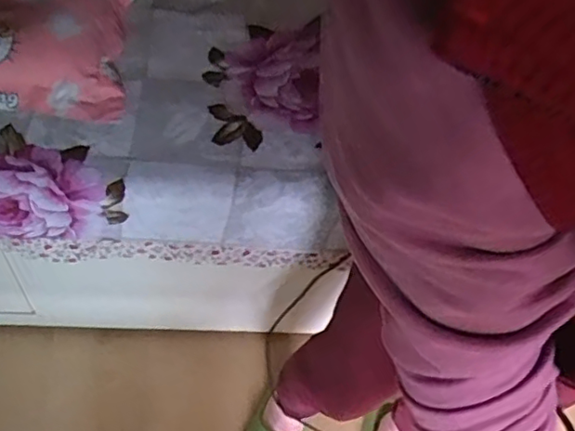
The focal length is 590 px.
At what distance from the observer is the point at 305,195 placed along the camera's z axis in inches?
32.56

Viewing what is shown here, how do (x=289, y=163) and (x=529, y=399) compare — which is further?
(x=289, y=163)

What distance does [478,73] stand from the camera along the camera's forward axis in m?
0.140

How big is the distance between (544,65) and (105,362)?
1102mm

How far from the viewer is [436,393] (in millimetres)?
350

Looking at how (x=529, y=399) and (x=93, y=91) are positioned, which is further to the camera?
(x=93, y=91)

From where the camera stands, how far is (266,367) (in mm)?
1193

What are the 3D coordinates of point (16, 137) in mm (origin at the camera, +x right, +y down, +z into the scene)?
(-379, -110, 799)

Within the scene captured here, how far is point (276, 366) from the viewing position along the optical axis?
1.189 m

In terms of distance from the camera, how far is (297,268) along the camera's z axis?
970 mm

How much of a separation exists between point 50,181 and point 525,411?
641 mm

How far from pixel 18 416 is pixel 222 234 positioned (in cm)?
53.7

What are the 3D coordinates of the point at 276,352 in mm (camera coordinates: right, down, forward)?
(-23, 283, 1204)

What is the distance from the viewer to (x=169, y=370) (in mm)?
1128

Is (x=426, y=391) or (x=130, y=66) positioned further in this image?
(x=130, y=66)

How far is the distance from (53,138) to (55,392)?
19.99 inches

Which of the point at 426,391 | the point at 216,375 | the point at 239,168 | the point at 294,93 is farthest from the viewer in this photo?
the point at 216,375

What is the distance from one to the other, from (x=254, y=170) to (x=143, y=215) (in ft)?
0.543

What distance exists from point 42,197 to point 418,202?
27.21 inches

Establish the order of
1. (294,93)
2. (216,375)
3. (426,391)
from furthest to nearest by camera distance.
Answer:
1. (216,375)
2. (294,93)
3. (426,391)

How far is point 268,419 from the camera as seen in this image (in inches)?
41.34

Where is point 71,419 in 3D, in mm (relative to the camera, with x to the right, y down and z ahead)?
(-401, 378, 1024)

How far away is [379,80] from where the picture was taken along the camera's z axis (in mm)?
172
